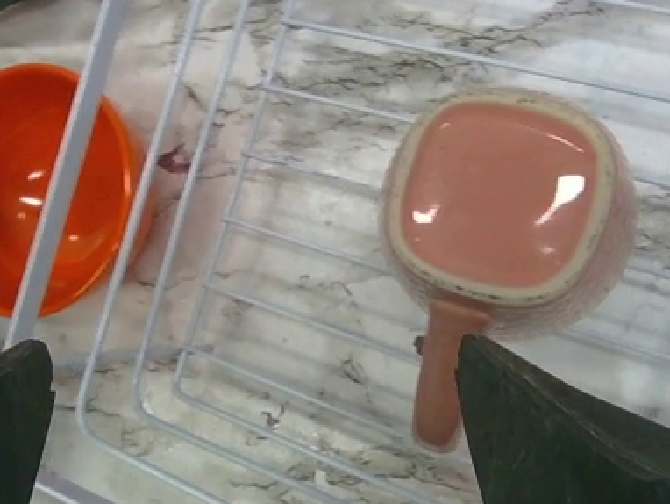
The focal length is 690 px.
Rotating the image by a full turn, which half holds the dish rack at pixel x=644, y=30, left or right?
Right
Would at least one of these be false in the camera view: 'the pinkish-tan mug at pixel x=507, y=199 is left of the gripper', 'the gripper is right of the pinkish-tan mug at pixel x=507, y=199'?
Yes
